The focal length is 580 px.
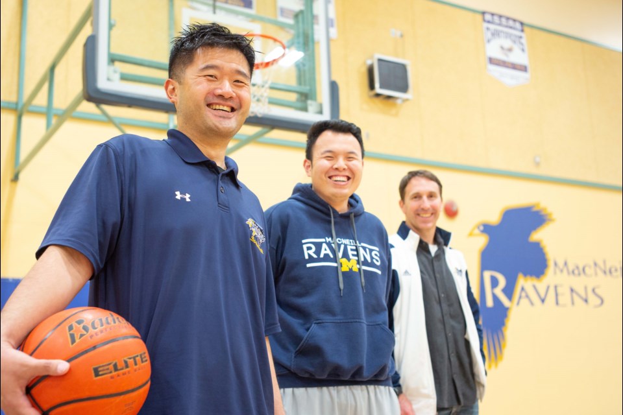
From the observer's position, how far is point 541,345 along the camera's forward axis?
19.3 ft

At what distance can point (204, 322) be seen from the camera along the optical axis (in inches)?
52.1

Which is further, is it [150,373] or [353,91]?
[353,91]

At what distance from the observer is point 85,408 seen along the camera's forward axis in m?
1.09

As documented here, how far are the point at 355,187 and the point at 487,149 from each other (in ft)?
14.0

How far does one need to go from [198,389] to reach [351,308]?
2.94ft

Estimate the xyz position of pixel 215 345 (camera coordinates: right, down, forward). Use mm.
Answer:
(-223, 319, 1332)

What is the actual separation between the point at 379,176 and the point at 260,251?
13.0ft

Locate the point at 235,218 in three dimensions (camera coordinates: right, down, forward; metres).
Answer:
(-0.20, 0.03, 1.49)

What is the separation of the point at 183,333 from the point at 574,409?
5766 millimetres

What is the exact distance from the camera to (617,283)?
21.8 ft

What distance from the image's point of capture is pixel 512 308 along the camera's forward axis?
5777 millimetres

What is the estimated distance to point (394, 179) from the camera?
5527mm

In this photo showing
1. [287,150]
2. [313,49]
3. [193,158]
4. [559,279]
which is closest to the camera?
[193,158]

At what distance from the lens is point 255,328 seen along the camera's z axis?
149cm

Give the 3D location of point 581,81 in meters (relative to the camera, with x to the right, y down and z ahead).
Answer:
(3.29, -1.54, 7.04)

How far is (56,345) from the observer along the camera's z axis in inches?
42.1

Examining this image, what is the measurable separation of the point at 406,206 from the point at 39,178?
262cm

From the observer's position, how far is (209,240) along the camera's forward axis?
1383 millimetres

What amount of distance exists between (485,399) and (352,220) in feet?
12.5

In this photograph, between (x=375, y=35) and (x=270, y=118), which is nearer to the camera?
(x=270, y=118)

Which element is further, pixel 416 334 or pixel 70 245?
pixel 416 334

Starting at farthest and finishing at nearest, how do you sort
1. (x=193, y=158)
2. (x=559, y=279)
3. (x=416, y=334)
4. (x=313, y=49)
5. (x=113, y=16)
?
(x=559, y=279) > (x=313, y=49) > (x=113, y=16) > (x=416, y=334) > (x=193, y=158)
